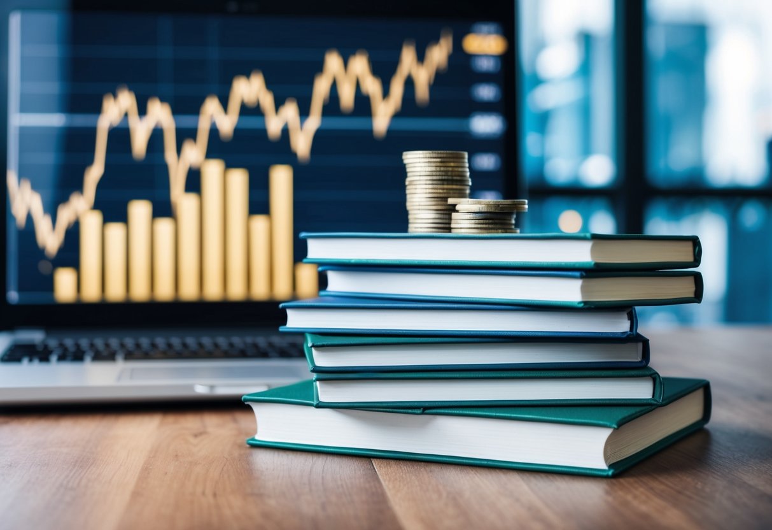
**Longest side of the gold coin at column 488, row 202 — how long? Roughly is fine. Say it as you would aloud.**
Three centimetres.

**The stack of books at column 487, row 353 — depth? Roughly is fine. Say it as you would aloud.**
Fifty-three centimetres.

